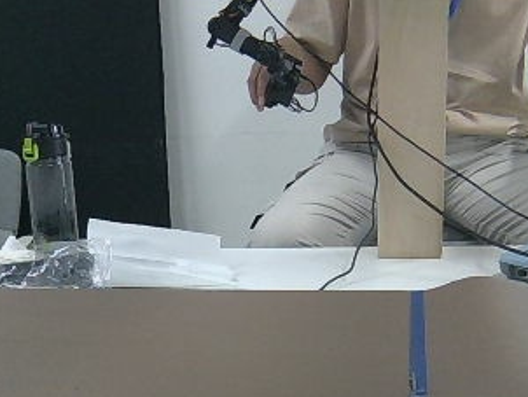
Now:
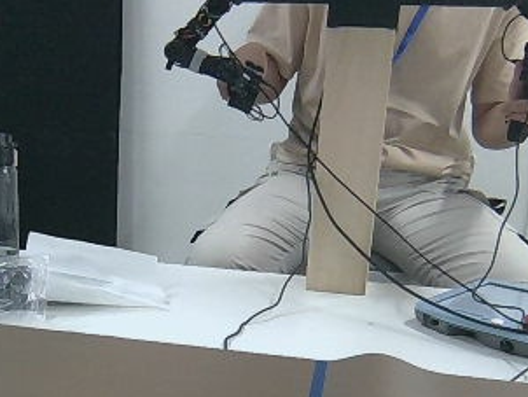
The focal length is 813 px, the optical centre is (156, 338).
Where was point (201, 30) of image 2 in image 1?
[245, 6]
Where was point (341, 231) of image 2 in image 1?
[412, 190]
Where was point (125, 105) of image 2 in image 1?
[170, 113]
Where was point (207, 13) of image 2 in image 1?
out of view
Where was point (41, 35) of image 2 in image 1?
[81, 51]
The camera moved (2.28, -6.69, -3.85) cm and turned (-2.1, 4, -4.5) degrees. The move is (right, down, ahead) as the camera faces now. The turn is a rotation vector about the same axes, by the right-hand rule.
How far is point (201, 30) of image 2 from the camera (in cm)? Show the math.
Match in image 1: (245, 6)
Lens distortion: small
With the camera's turn undone = (245, 6) rotated by (2.1, -4, 4.5) degrees = (216, -21)
Parallax in y = -21 − 30 = -51 px
Pixels from centre = -21 − 338 = -359 px
Depth = (focal length × move down − pixels from centre × move ahead) / parallax = (813 × (-6.69) − (-359) × (-3.85)) / (-51) = (-5438.97 − 1382.15) / (-51) = -6821.12 / (-51) = 133.7 cm
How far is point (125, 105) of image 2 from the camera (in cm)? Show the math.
Match in image 1: (170, 113)
Lens distortion: small
With the camera's turn undone = (170, 113) rotated by (2.1, -4, 4.5) degrees = (132, 80)
Parallax in y = 80 − 105 = -25 px
Pixels from centre = 80 − 338 = -258 px
Depth = (focal length × move down − pixels from centre × move ahead) / parallax = (813 × (-6.69) − (-258) × (-3.85)) / (-25) = (-5438.97 − 993.3) / (-25) = -6432.27 / (-25) = 257.3 cm
